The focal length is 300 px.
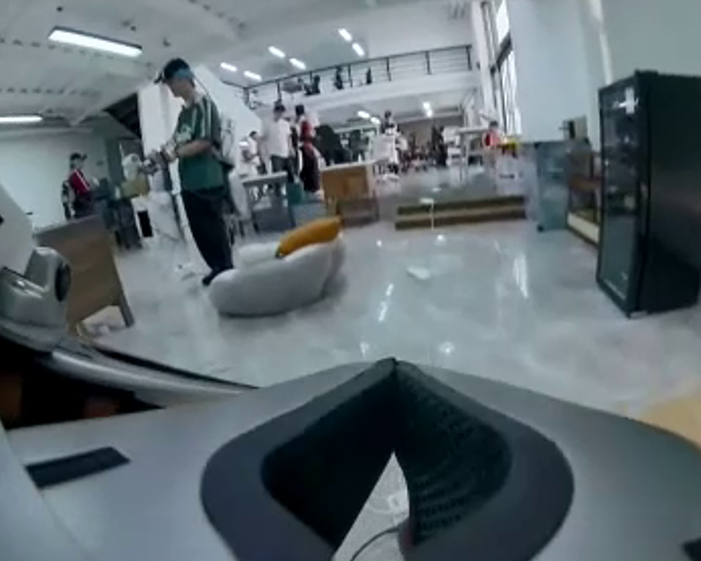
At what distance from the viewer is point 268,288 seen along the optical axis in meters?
1.691

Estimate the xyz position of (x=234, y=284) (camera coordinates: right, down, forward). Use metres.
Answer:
(-0.639, 0.034, 1.682)

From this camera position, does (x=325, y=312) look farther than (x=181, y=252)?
No

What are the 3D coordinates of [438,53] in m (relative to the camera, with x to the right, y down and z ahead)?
(1.435, -3.871, 4.161)

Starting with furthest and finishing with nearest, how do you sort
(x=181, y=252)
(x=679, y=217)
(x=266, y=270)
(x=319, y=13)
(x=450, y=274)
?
(x=181, y=252)
(x=319, y=13)
(x=450, y=274)
(x=266, y=270)
(x=679, y=217)

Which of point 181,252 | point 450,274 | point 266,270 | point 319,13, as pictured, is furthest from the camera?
point 181,252

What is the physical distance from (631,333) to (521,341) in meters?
0.475

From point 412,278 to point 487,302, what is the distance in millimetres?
577

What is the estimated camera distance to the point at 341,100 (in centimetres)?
473.0

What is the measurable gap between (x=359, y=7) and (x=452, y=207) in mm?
2645

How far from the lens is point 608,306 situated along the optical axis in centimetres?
116.6

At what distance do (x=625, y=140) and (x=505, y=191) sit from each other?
7.715ft

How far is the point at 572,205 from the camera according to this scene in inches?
83.42

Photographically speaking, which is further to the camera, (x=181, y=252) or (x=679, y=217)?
(x=181, y=252)

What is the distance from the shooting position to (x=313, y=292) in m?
1.833

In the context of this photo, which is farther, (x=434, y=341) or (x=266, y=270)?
(x=266, y=270)

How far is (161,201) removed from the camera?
414.8 cm

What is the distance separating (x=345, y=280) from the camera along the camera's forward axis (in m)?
2.136

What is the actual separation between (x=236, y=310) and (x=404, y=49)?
499.7 centimetres

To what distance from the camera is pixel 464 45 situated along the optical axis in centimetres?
401.0

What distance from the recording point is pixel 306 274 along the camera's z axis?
1.720 metres

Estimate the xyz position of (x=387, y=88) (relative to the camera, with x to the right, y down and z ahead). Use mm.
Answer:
(568, -3260, 4503)

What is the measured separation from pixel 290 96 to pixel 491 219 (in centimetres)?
422.8
